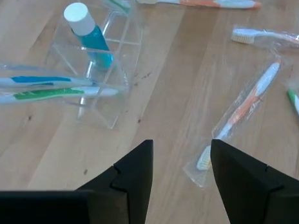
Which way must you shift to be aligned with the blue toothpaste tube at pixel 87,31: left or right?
left
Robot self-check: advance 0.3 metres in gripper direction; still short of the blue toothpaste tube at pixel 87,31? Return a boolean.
false
